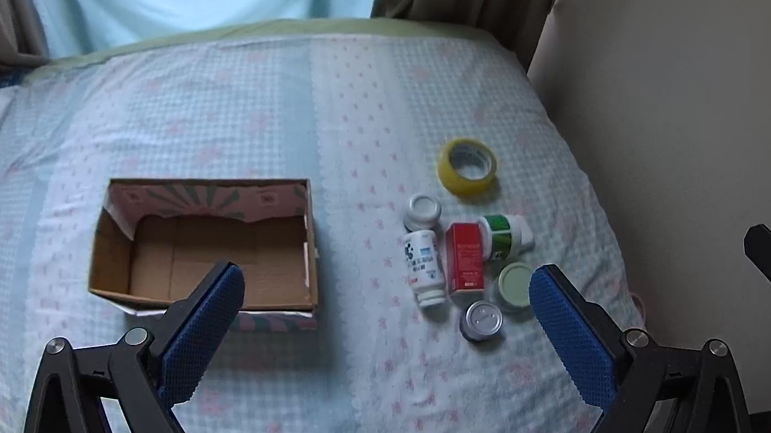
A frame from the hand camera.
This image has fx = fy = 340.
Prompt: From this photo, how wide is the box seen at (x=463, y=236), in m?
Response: 0.051 metres

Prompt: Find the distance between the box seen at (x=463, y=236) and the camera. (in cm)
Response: 47.1 centimetres

